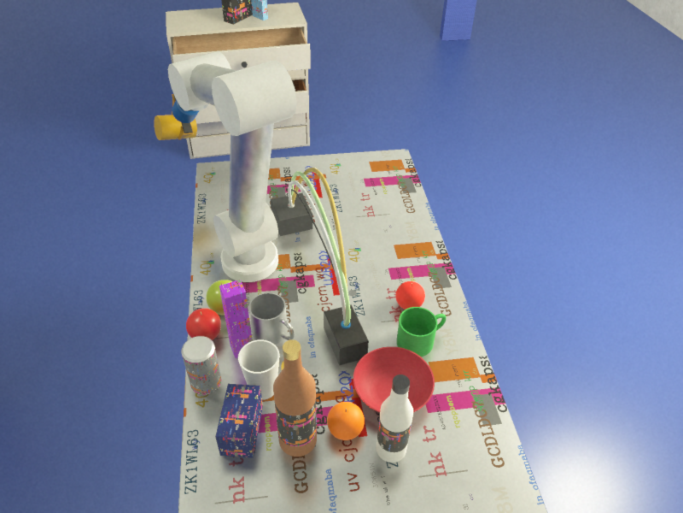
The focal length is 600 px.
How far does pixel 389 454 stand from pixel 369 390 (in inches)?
6.43

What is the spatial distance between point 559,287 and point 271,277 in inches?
59.74

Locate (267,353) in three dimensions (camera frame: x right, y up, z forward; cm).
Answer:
(-15.4, -20.3, 125.7)

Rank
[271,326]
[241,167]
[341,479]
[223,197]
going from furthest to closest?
[223,197]
[271,326]
[241,167]
[341,479]

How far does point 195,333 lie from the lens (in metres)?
1.330

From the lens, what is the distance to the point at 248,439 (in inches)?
44.25

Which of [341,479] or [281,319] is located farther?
[281,319]

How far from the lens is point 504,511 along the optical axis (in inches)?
43.62

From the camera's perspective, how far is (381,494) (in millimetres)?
1127

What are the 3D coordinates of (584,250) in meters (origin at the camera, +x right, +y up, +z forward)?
(1.102, 0.025, 2.728)

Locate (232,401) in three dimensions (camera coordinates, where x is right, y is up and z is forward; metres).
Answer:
(-0.214, -0.284, 1.180)

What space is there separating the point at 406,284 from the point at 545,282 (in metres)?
1.359

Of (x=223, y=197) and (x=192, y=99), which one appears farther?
(x=223, y=197)

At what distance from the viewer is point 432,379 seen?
1.261 m

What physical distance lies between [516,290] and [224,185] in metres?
1.372

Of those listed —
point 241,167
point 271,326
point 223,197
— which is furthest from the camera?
point 223,197

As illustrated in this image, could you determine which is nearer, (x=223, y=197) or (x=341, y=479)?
(x=341, y=479)

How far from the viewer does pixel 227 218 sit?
4.648 feet

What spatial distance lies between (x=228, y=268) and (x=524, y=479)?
82.3 centimetres

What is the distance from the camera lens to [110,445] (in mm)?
2010

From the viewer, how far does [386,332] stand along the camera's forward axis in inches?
55.31

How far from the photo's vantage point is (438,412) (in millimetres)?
1254

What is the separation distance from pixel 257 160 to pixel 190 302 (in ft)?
1.441
